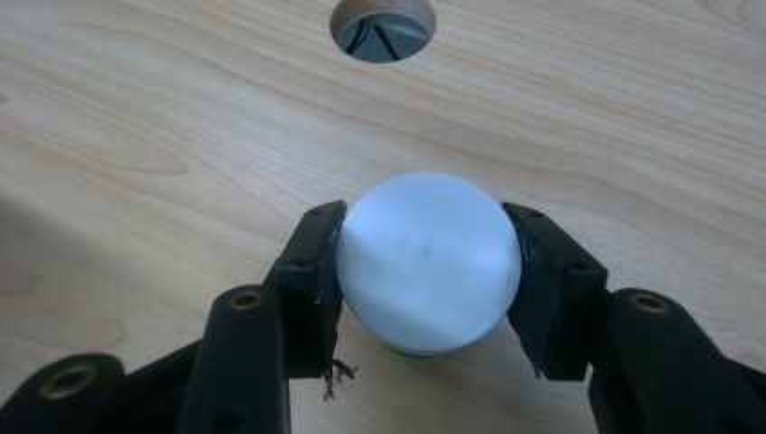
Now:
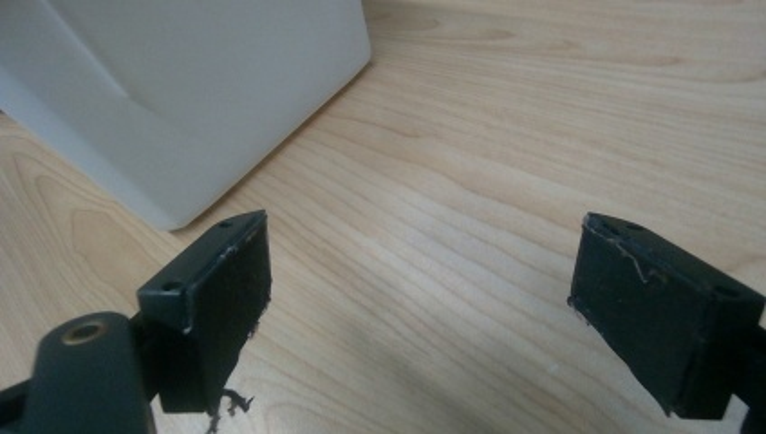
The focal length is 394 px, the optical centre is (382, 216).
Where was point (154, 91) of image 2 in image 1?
out of view
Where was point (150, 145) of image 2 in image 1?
out of view
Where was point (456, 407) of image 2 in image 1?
out of view
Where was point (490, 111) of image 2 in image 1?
out of view
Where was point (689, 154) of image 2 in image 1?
out of view
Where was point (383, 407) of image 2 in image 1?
out of view
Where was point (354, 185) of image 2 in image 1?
out of view
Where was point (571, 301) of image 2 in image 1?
on the gripper
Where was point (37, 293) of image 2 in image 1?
out of view
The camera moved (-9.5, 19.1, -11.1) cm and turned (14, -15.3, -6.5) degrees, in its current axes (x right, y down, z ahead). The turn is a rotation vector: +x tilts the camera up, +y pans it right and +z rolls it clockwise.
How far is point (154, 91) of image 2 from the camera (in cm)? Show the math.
Match in image 1: out of view, so can't triangulate
Depth by eye ≈ 14.8 cm
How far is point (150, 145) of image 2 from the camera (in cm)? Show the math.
Match in image 1: out of view, so can't triangulate
Depth by eye ≈ 15.5 cm
